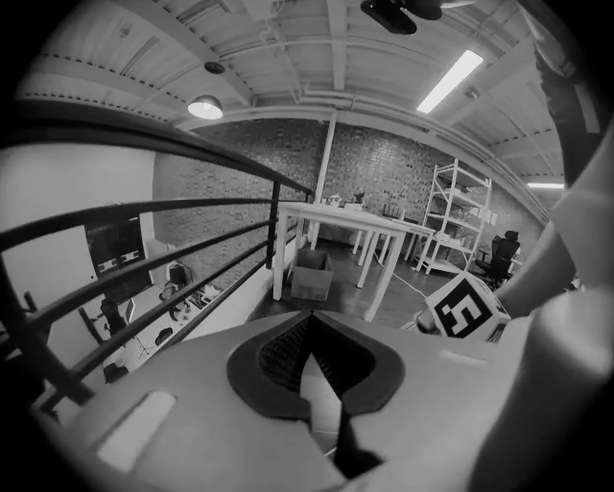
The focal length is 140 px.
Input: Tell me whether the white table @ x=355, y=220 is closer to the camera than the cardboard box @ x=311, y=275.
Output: Yes
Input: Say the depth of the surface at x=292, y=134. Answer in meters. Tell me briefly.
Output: Looks like 2.28 m.
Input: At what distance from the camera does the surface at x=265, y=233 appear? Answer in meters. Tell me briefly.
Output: Roughly 2.87 m.
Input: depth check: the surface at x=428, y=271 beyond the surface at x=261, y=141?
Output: No
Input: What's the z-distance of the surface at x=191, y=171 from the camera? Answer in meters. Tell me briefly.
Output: Around 2.74 m.
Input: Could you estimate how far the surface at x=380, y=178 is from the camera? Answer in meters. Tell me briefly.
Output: Approximately 2.25 m.
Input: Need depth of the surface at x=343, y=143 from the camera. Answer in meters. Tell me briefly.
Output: 2.18 m or so.
